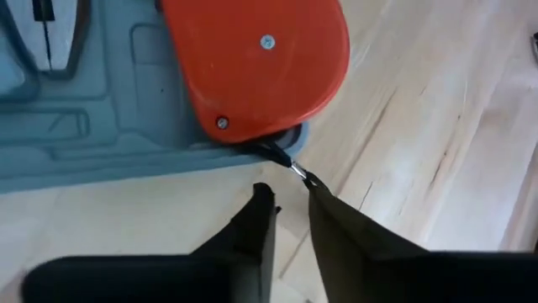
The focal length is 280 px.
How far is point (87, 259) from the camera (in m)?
0.04
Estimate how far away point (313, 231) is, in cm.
9.8
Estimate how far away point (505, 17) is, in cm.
24.2
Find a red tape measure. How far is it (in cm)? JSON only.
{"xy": [256, 62], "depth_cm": 7.9}
